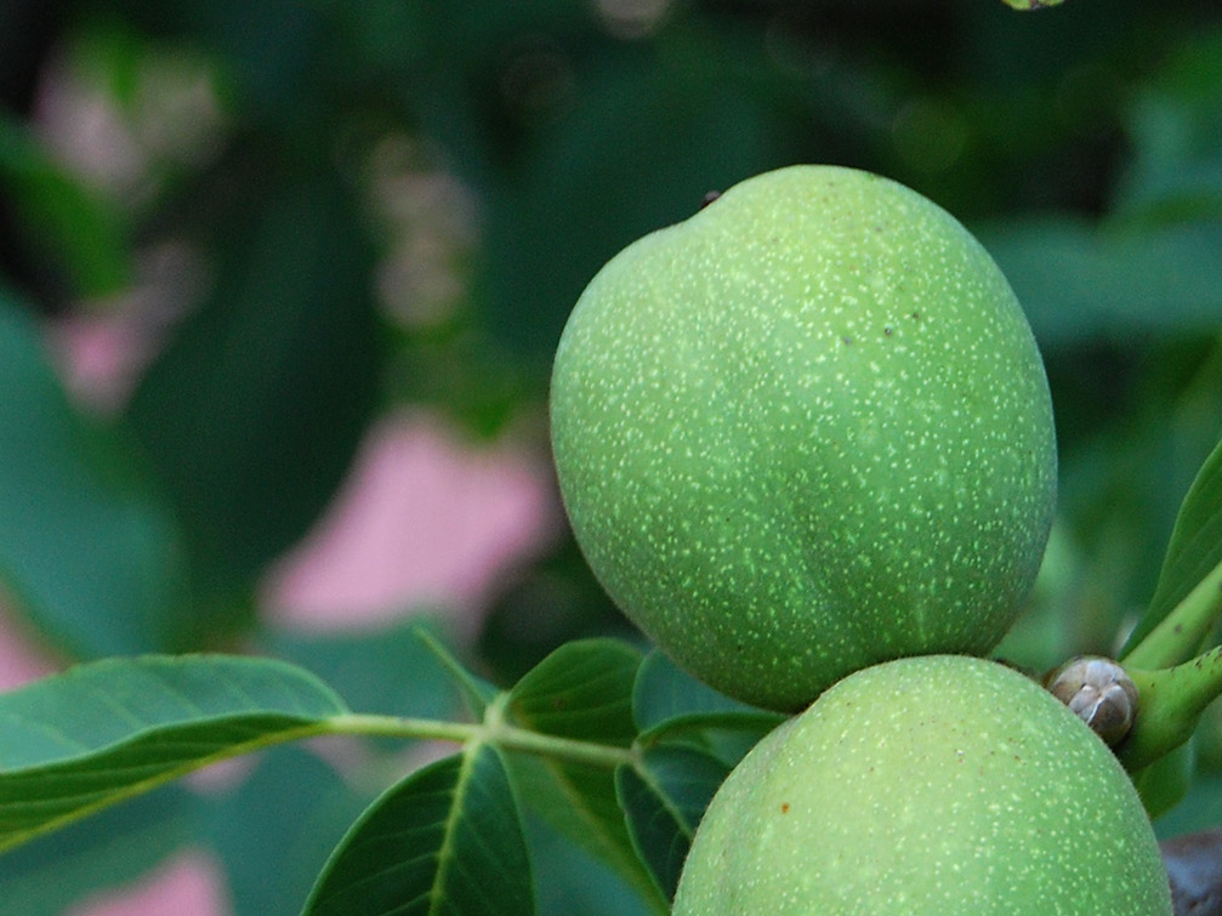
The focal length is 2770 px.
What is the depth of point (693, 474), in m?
0.250
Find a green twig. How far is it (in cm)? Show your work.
Pixel: (475, 737)
Edges: (305, 733), (631, 756)
Span in pixels = sqrt((631 - 305)**2 + (756 - 733)**2) = 327 px
Real span ~ 3.3 cm
Depth = focal length * real span / span in pixels = 2770 * 3.3 / 327 = 28.0 cm
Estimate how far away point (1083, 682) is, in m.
0.256
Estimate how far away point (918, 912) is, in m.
0.228
